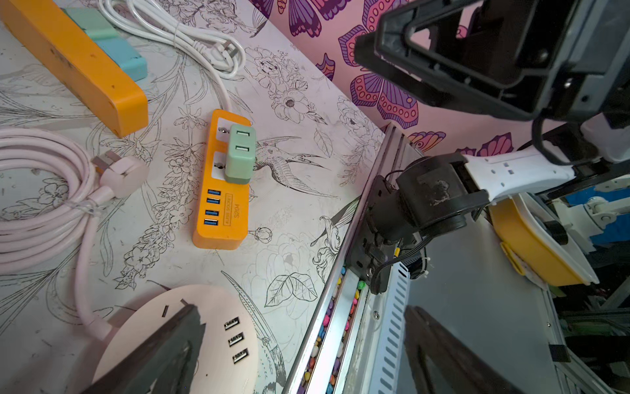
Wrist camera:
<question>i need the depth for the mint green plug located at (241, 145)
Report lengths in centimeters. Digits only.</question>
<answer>22.4</answer>
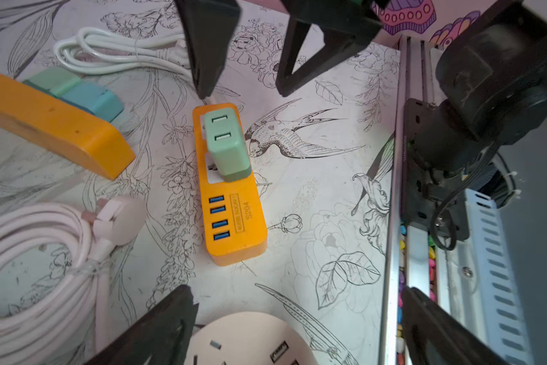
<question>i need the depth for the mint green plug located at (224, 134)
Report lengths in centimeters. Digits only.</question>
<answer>16.9</answer>
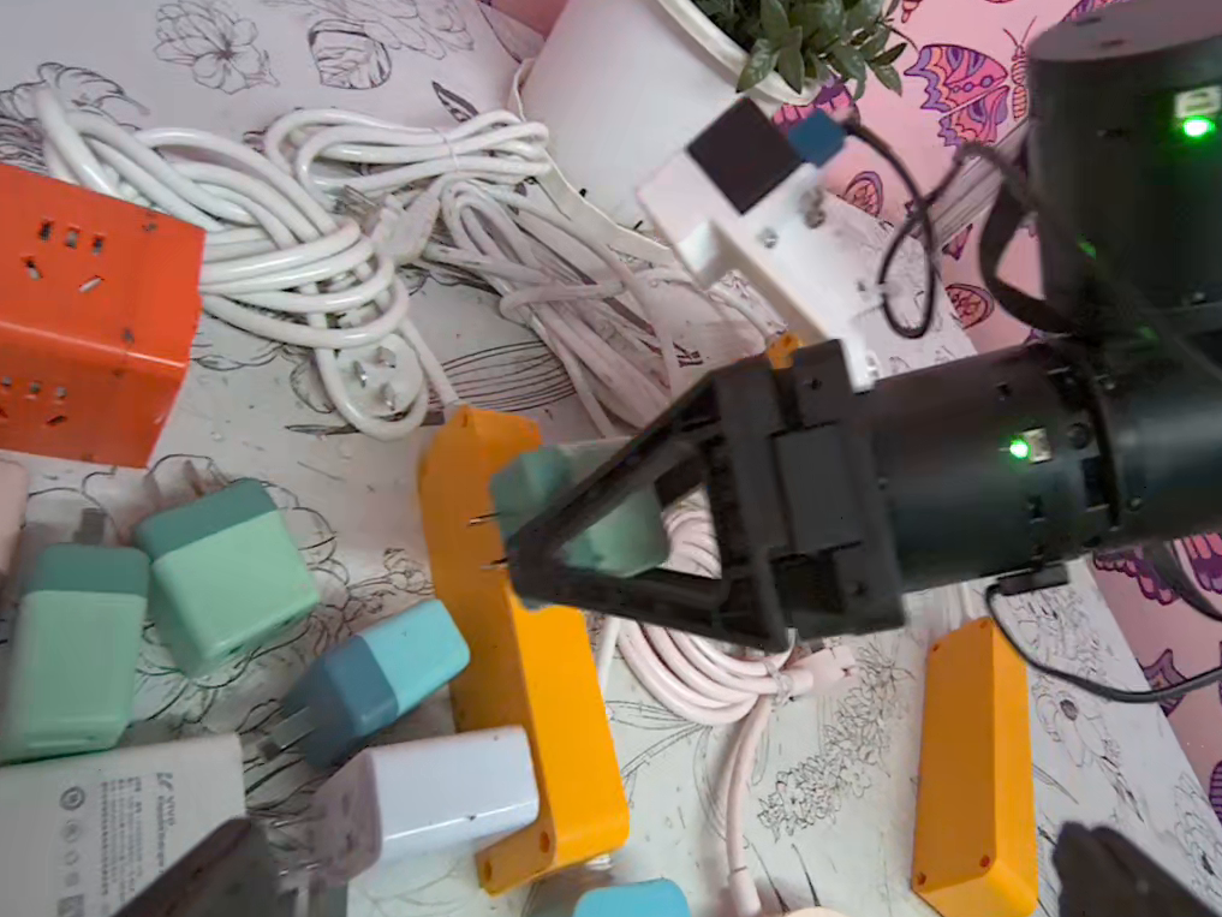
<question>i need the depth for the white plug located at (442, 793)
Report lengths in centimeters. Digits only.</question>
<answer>23.1</answer>
